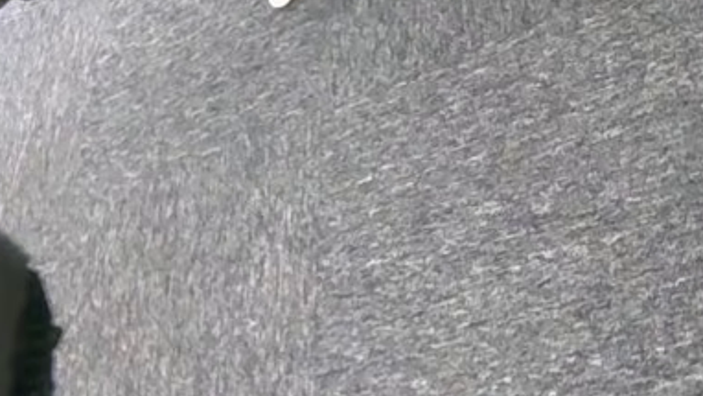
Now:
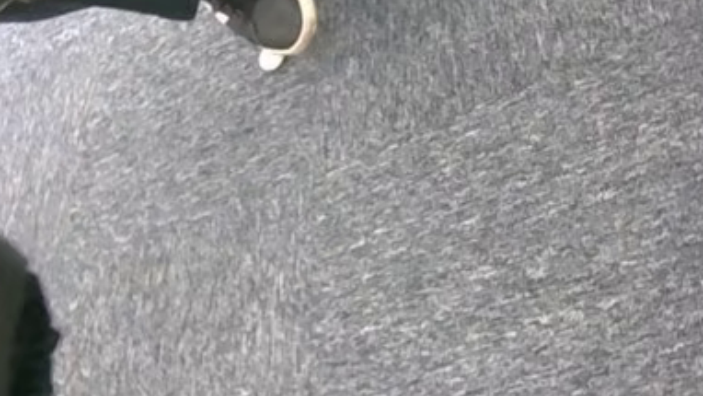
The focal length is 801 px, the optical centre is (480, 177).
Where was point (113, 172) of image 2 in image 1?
[122, 108]
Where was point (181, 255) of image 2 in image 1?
[190, 189]
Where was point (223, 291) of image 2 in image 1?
[232, 225]
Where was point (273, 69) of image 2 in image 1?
[282, 6]
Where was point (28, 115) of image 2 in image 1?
[38, 51]
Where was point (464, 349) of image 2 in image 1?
[468, 282]
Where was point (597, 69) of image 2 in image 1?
[607, 7]
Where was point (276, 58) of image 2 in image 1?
out of view
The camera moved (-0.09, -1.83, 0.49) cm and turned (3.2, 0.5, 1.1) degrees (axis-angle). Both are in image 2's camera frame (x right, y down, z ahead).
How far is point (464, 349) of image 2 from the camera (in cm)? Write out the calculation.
Same point in image 1: (468, 282)
Lens distortion: small
With the camera's turn undone = (468, 282) rotated by (-3.2, -0.5, -1.1) degrees = (463, 328)
Parallax in y = 328 - 349 = -21 px
Pixels from centre = 328 - 177 = 151 px
Depth = (focal length · move down - pixels from centre · move ahead) / parallax = (801 · (-1.83) - 151 · 0.49) / (-21) = (-1465.83 - 73.99) / (-21) = -1539.82 / (-21) = 73.3 cm
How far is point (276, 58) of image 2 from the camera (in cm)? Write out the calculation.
Same point in image 1: out of view, so can't triangulate
Estimated depth ≈ 101.1 cm
